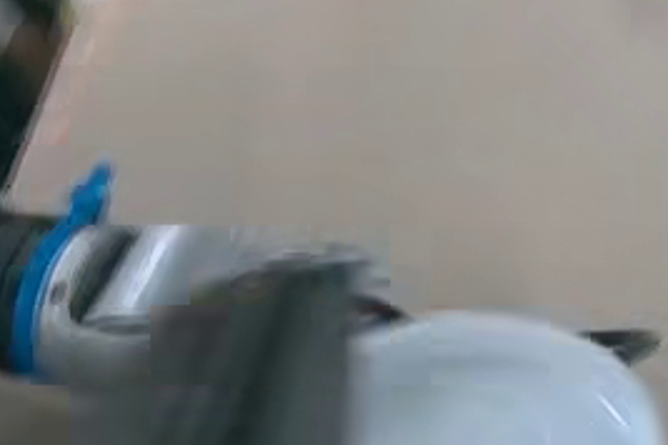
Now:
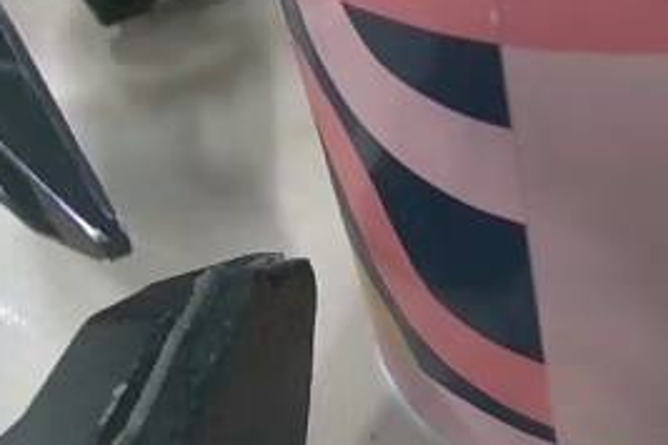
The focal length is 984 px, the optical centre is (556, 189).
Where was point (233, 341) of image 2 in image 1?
on the gripper
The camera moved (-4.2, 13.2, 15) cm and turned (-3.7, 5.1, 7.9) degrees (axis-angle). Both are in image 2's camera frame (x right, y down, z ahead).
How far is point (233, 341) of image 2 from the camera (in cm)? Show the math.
Same point in image 1: it moves with the camera, so can't triangulate
Depth by eye: about 7.5 cm
